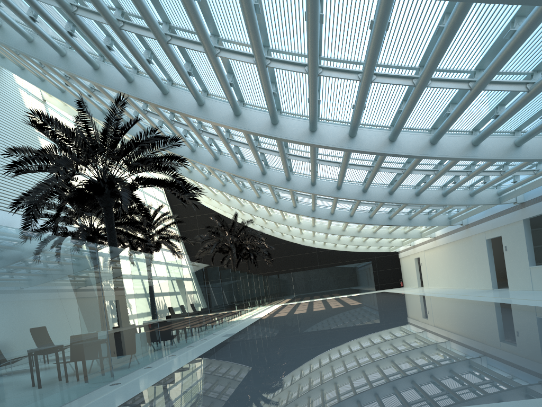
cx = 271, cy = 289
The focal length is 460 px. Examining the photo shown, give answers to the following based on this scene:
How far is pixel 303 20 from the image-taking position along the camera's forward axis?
23.7 ft

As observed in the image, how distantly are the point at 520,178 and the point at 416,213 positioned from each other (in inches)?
200

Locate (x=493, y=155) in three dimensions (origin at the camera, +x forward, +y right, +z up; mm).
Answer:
(10809, 5213, 3146)

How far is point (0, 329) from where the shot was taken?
5.86 metres

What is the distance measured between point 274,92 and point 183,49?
2018 millimetres

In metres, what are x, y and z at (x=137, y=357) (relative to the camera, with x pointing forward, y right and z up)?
(10.02, -2.90, -1.47)

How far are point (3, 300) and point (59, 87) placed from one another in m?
14.9

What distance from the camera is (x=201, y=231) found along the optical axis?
1691 inches

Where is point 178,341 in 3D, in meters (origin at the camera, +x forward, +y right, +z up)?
(13.02, -2.62, -1.47)

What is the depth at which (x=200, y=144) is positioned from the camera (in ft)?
58.1

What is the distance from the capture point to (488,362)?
6140mm

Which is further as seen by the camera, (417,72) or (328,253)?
(328,253)

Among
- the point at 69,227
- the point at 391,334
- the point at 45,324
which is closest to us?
the point at 45,324

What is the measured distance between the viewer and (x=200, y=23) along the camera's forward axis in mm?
7381

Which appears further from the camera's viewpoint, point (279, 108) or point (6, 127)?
point (6, 127)

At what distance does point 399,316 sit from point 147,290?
25.8 ft

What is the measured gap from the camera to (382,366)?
22.4 ft

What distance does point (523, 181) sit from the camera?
47.9 feet

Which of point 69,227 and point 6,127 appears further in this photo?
point 69,227

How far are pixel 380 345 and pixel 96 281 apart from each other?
5551 mm

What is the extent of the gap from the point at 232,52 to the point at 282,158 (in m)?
5.96

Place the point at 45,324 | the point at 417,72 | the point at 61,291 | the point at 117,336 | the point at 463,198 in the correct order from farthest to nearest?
the point at 463,198 → the point at 117,336 → the point at 417,72 → the point at 61,291 → the point at 45,324

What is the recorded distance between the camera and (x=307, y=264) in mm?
42058
